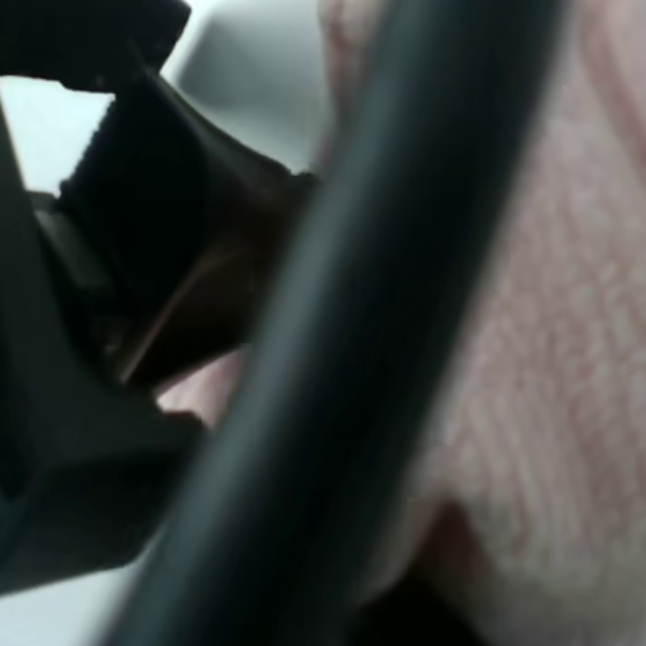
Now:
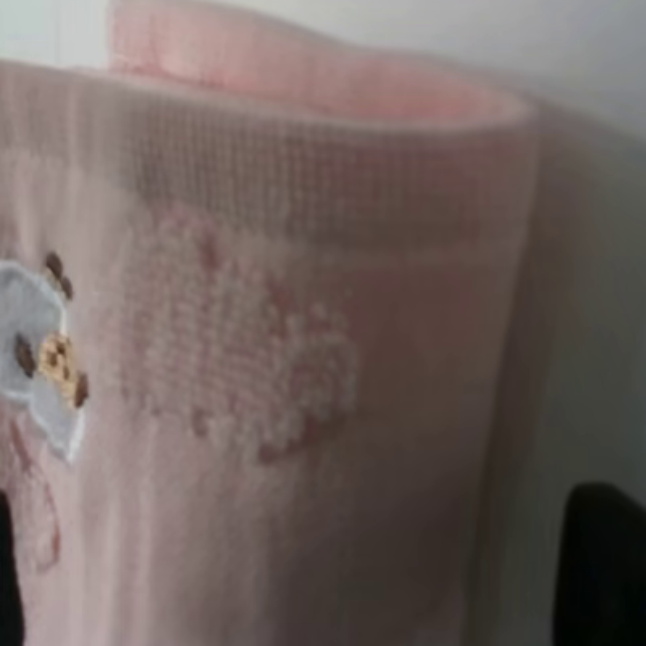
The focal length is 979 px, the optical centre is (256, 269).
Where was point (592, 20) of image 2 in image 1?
out of view
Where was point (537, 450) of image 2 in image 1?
out of view
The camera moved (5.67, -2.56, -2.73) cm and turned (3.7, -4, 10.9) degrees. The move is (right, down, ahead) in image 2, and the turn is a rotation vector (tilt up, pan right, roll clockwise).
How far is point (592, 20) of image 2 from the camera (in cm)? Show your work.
In image 1: out of view, so can't triangulate
Depth by eye ≈ 11.8 cm
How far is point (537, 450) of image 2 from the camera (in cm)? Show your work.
In image 1: out of view, so can't triangulate
Depth by eye ≈ 13.0 cm
